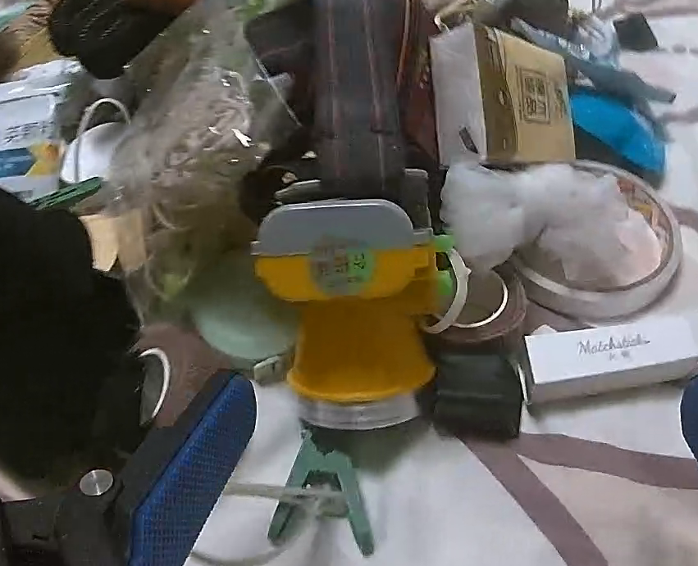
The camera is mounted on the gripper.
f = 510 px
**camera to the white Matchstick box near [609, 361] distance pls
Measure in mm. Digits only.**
148

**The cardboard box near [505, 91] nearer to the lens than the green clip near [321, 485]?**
no

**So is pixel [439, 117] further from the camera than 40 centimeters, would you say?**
no

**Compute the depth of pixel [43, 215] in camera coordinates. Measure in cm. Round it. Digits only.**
15

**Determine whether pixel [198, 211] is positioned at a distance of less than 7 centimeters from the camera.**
no

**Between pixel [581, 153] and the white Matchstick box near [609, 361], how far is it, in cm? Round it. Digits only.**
12

